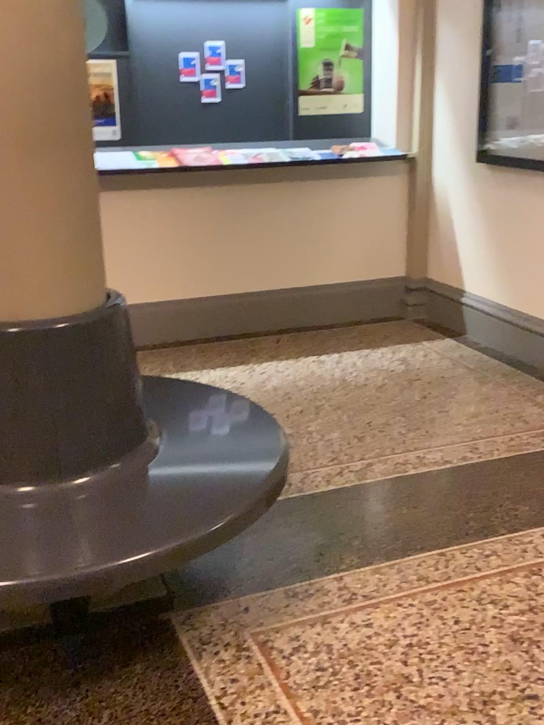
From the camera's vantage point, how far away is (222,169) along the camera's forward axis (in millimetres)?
4921

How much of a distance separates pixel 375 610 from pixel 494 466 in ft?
3.60

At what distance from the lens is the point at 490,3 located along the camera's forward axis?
14.8 ft

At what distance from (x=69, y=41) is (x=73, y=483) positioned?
3.65 ft

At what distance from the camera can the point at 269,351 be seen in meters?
4.97

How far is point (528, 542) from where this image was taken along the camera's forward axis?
114 inches

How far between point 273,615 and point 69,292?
3.46ft

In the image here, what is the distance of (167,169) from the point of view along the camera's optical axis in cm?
484

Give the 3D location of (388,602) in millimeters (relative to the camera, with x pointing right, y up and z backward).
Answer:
(332, -684, -2601)

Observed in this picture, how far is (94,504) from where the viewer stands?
7.45ft

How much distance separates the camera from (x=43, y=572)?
6.53 ft

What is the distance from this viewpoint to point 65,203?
2.31 metres

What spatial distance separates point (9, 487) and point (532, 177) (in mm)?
3097

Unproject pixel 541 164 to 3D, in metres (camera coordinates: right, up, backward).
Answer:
(1.30, 0.95, -4.30)

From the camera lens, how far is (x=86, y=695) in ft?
7.35

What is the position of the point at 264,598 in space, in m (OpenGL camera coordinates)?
(-0.02, -0.68, -2.64)

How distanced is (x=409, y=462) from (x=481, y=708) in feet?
4.65
